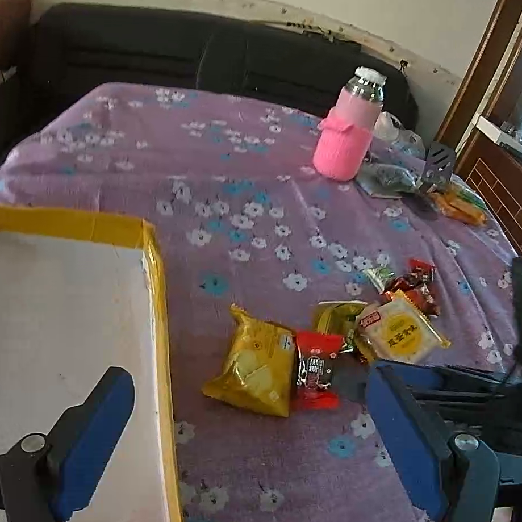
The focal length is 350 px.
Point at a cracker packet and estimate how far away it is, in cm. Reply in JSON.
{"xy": [255, 381], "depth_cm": 24.3}
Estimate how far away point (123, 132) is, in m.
0.477
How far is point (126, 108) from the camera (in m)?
0.544
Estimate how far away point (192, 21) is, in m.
1.188
